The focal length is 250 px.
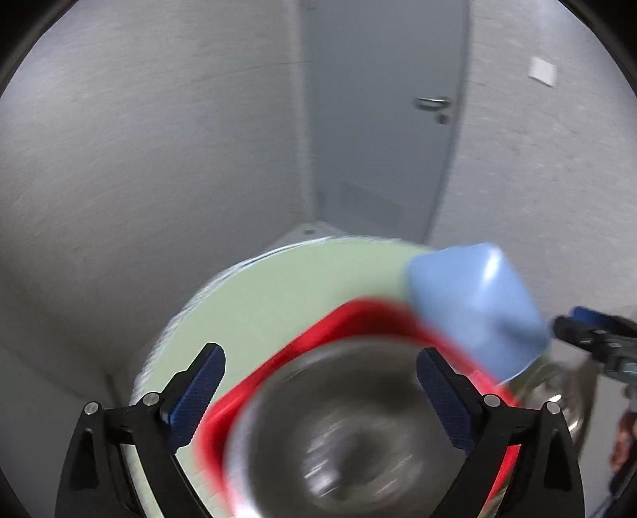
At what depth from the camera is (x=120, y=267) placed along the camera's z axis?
0.800 m

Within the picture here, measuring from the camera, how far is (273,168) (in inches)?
46.10

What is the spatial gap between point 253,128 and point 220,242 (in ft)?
1.903

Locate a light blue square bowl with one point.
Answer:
(478, 307)

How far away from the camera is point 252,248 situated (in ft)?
4.501

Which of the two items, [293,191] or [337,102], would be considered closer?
[337,102]

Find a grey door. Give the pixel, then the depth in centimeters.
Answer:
(382,120), 85.4 centimeters

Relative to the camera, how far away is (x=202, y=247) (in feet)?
3.639

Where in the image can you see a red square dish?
(378, 315)

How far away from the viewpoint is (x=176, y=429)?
6.3cm

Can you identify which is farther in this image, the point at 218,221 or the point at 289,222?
the point at 289,222

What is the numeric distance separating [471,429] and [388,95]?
41.30 inches

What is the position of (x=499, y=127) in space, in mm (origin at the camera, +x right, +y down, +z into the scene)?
(581, -473, 525)

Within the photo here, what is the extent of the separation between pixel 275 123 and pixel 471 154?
2.863 feet

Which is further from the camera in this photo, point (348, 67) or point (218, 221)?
point (218, 221)

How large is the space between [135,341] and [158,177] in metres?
0.861

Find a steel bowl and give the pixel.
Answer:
(339,430)

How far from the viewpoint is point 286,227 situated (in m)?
1.494

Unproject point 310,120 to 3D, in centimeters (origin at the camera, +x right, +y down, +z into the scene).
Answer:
(-4.3, -80.6, 110.9)

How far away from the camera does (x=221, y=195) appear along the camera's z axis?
1037mm

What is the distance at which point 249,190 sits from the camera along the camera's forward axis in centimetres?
114.1

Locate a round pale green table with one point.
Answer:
[279, 295]
